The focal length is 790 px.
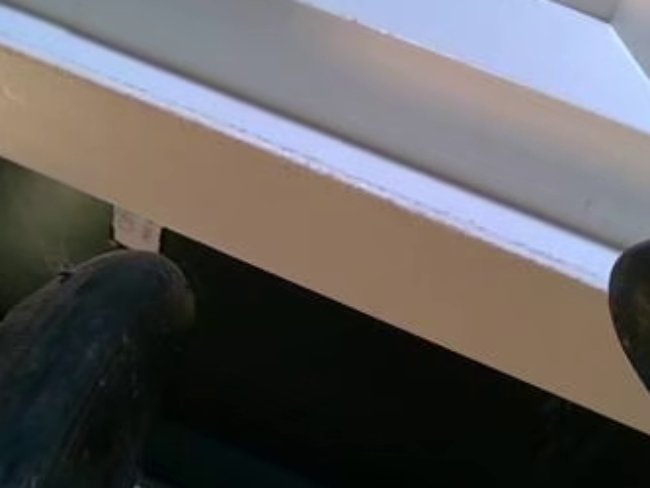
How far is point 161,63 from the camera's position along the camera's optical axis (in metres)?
0.173

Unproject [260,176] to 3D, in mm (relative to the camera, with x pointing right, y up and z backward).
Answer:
(-11, 12, -143)

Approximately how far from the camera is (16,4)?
180 millimetres

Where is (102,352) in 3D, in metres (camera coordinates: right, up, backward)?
(-0.020, -0.010, -0.074)

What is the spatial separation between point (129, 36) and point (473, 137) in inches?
3.10

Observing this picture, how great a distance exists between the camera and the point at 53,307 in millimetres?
76

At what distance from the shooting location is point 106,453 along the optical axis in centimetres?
7.3

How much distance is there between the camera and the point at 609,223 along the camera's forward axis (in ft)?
0.492

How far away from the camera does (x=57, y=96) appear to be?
0.487ft

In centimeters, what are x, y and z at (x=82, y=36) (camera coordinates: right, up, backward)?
(-5.4, 4.7, -17.6)

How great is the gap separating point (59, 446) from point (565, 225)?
11.9 cm

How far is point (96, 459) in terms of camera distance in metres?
0.071

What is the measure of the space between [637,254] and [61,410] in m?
0.068

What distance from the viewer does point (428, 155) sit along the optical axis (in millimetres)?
160

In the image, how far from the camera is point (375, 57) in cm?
15.4

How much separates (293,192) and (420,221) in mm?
24
